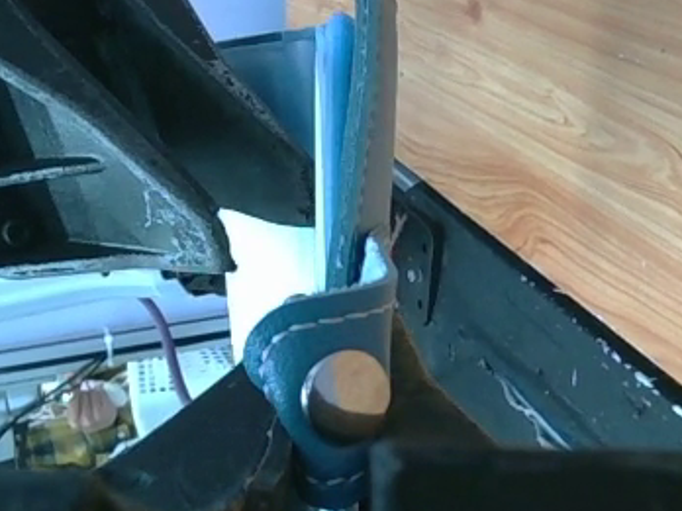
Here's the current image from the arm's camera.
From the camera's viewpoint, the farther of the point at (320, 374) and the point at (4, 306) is the point at (4, 306).
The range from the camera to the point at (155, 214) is 174 millimeters.
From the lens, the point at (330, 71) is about 129 millimeters away.
